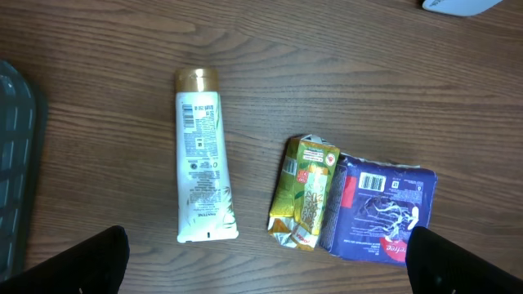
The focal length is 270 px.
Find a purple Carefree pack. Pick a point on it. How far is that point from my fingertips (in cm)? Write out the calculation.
Where the fingertips would meet: pixel (259, 241), depth ≈ 9.5 cm
Purple Carefree pack: pixel (382, 192), depth ≈ 31.6 cm
Ahead = object depth - fingertip depth = 31.6 - 9.5 = 22.1 cm
Right of the fingertips ≈ 14.4 cm
Down from the fingertips ≈ 1.9 cm
Total distance = √(ahead² + right² + down²) = √(22.1² + 14.4² + 1.9²) = 26.4 cm
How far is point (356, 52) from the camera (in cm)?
35.5
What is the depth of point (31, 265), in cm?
32.0
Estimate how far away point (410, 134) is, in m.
0.38
